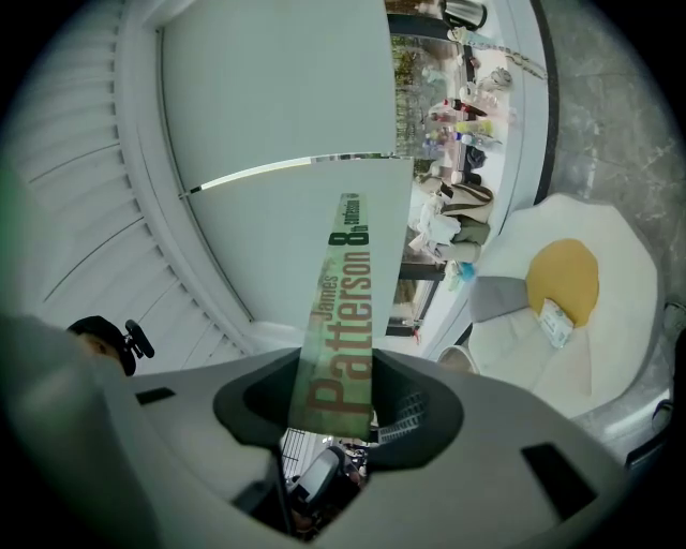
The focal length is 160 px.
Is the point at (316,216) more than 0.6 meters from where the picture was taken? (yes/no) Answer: Yes.
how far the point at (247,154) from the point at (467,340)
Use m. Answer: 2.355 meters.
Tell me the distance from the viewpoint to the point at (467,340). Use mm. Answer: 1268 millimeters.
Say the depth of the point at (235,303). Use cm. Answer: 186.7 centimeters.
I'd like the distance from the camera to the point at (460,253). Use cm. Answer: 76.8 centimeters.
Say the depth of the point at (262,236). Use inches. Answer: 47.4 inches.
